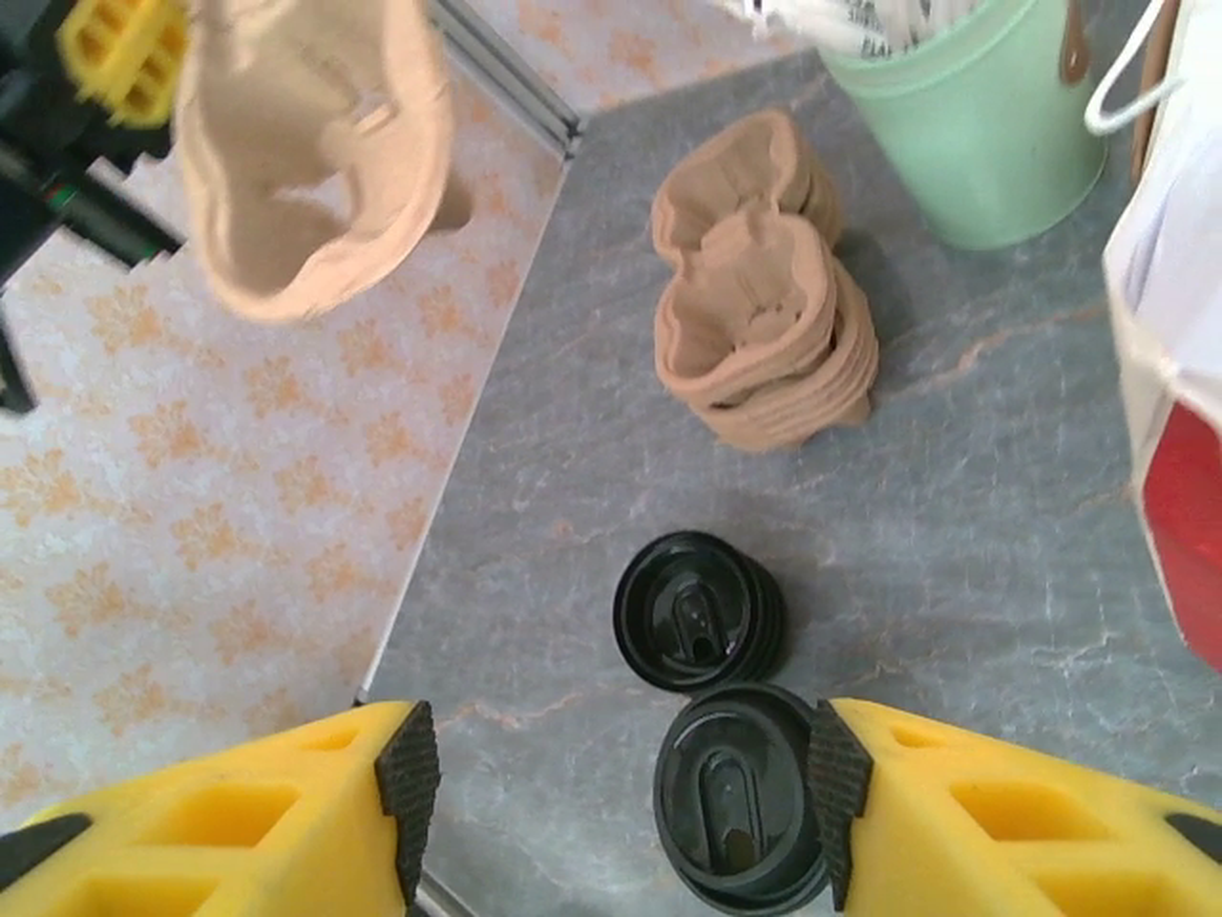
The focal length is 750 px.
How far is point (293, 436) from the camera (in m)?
0.687
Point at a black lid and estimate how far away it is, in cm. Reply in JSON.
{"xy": [697, 606], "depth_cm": 42.7}
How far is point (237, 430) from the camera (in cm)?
65.2
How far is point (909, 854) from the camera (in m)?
0.064
